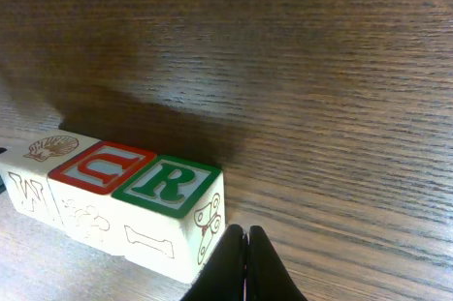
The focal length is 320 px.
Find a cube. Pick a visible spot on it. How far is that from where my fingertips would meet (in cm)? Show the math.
Where the fingertips would meet: at (242, 241), depth: about 9.5 cm
Cube: at (170, 207), depth: about 10.1 cm
Ahead = object depth - fingertip depth = 10.1 - 9.5 = 0.6 cm
Right of the fingertips: about -2.3 cm
Down from the fingertips: about -0.9 cm
Straight-line distance = sqrt(ahead^2 + right^2 + down^2) = sqrt(0.6^2 + (-2.3)^2 + (-0.9)^2) = 2.5 cm
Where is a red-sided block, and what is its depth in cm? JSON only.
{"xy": [109, 162], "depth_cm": 12.4}
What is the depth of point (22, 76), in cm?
14.6
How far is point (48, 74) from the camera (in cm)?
13.8
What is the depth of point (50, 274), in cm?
23.3
